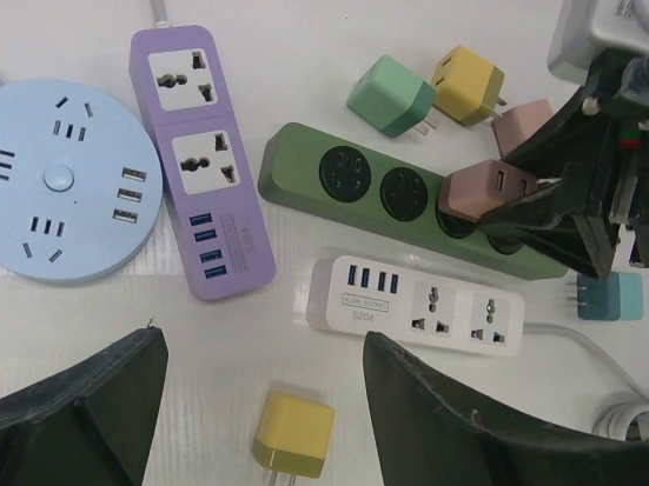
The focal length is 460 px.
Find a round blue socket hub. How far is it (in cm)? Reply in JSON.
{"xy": [53, 173], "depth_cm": 24.0}
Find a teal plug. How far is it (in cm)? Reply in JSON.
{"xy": [391, 97], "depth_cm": 30.0}
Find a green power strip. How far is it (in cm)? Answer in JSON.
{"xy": [317, 173], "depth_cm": 29.0}
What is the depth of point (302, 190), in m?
0.286
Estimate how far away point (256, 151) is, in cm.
30.7
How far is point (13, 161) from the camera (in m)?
0.235
